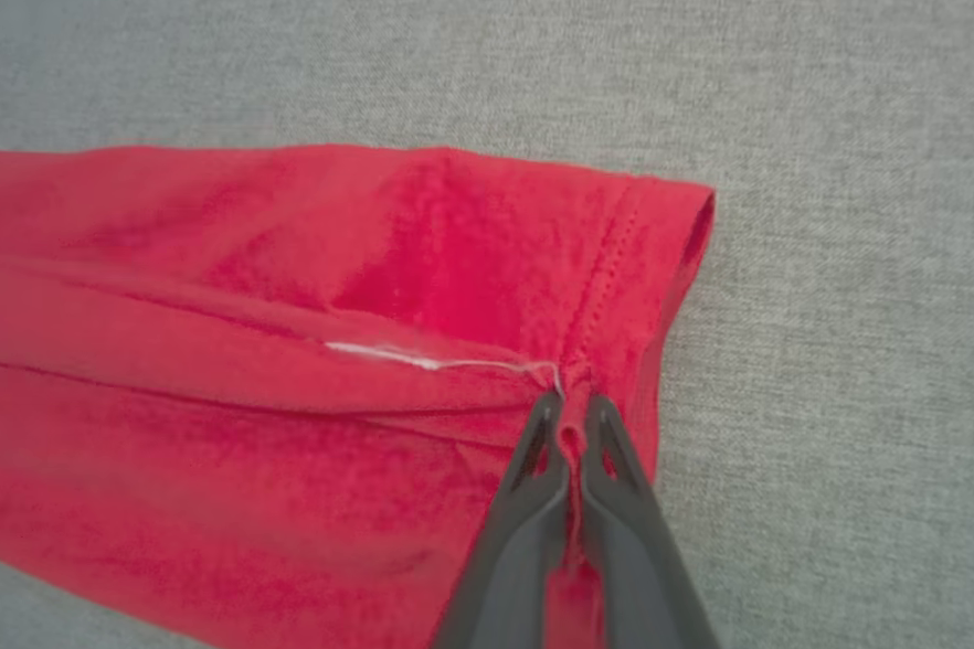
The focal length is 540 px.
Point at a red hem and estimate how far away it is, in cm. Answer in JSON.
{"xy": [659, 263], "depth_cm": 11.5}
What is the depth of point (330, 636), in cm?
12.6
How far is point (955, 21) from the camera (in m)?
0.130
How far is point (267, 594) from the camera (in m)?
0.131
